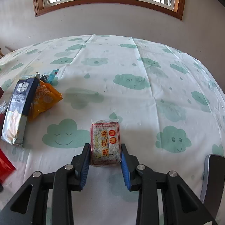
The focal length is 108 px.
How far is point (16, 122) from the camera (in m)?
0.115
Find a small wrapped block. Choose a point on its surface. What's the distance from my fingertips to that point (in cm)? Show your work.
Where the fingertips would meet: at (105, 147), depth: about 12.9 cm
Small wrapped block: at (105, 145), depth: about 10.7 cm
Ahead = object depth - fingertip depth = 10.7 - 12.9 = -2.2 cm
Right of the fingertips: about 0.1 cm
Down from the fingertips: about -0.9 cm
Straight-line distance = sqrt(ahead^2 + right^2 + down^2) = sqrt((-2.2)^2 + 0.1^2 + (-0.9)^2) = 2.4 cm
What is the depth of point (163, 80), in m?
0.204
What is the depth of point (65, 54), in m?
0.266
